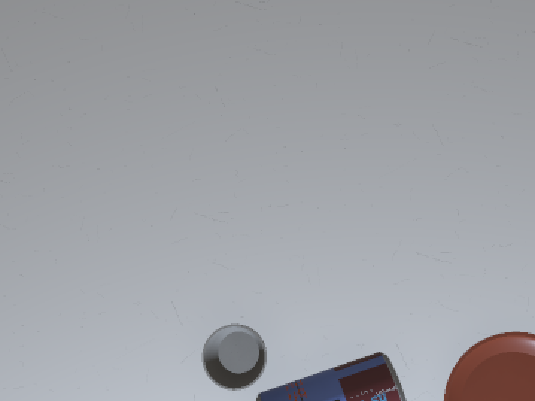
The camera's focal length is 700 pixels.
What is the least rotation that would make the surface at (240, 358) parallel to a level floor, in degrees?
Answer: 0
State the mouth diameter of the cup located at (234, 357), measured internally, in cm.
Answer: 5
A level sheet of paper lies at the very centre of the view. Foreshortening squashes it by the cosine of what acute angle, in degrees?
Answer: 9
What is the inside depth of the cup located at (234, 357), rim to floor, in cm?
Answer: 7
